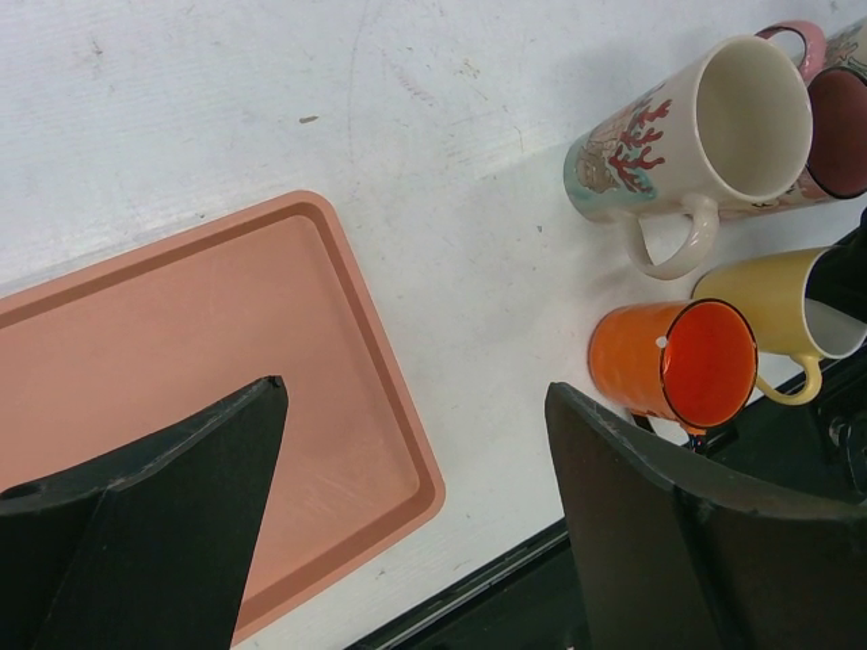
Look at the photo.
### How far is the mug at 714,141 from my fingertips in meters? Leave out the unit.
0.330

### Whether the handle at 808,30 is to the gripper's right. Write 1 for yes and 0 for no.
1

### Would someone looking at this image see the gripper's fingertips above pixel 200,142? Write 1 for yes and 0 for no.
0

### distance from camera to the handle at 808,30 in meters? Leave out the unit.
0.349

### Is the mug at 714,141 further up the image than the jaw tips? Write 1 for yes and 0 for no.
1

